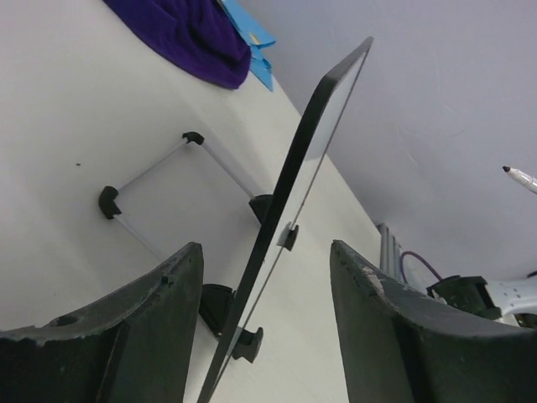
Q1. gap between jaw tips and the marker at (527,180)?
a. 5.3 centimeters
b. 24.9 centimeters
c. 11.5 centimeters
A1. b

